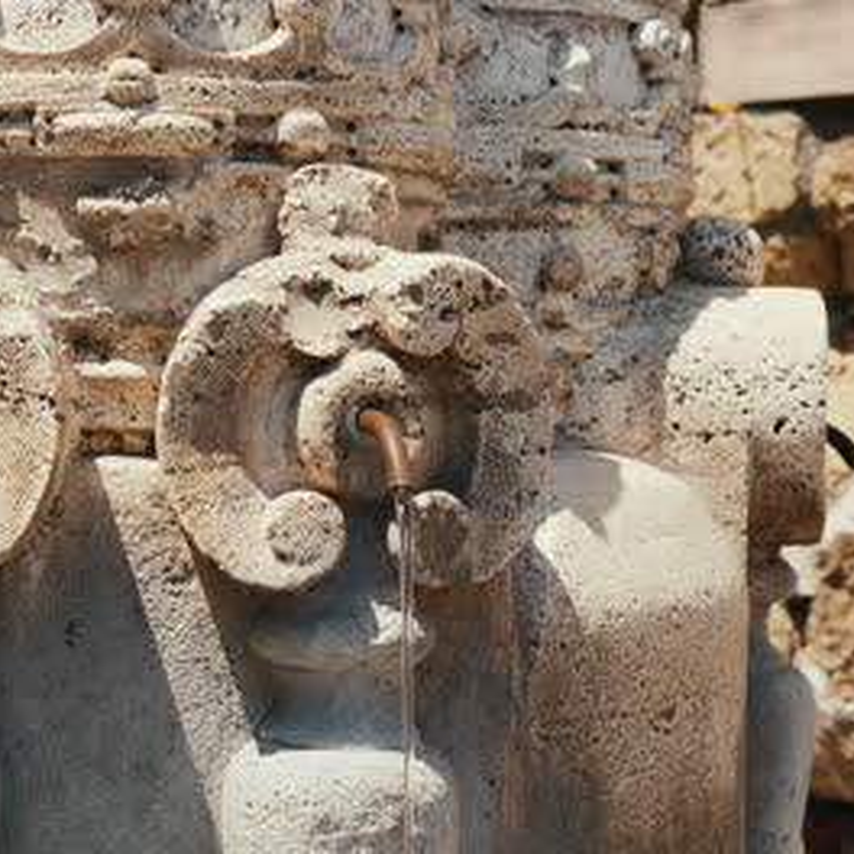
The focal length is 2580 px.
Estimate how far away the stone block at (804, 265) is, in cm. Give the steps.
Opposite edges: (764, 264), (836, 264)
Physical size ≈ 17.4 cm
Size in the image = 836 − 764 = 72 px
Depth = focal length × physical size / size in the image = 2580 × 17.4 / 72 = 623.5 cm
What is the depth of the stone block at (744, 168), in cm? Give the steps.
Opposite edges: (692, 149), (815, 149)
Physical size ≈ 30.1 cm
Size in the image = 815 − 692 = 123 px
Depth = focal length × physical size / size in the image = 2580 × 30.1 / 123 = 631.4 cm
